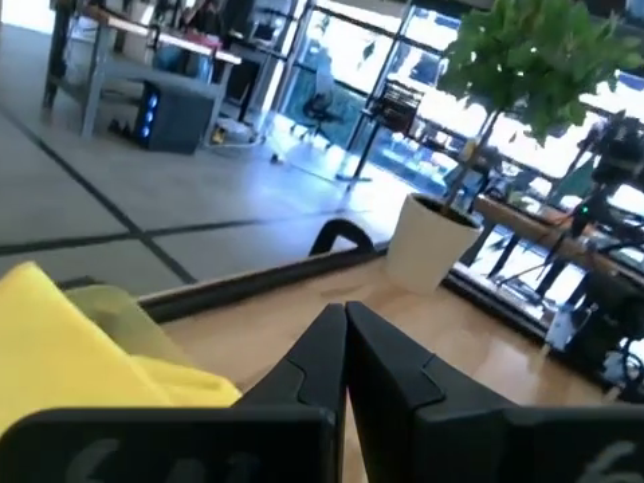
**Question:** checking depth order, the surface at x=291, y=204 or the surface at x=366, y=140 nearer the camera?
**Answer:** the surface at x=291, y=204

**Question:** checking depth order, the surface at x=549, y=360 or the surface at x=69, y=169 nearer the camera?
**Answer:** the surface at x=549, y=360

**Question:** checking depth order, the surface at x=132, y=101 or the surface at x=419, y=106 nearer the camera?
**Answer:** the surface at x=132, y=101

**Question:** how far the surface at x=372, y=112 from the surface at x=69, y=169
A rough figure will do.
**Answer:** about 3.2 metres

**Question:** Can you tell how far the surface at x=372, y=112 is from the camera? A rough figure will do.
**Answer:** about 4.8 metres

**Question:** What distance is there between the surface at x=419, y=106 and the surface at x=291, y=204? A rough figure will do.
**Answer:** about 1.9 metres

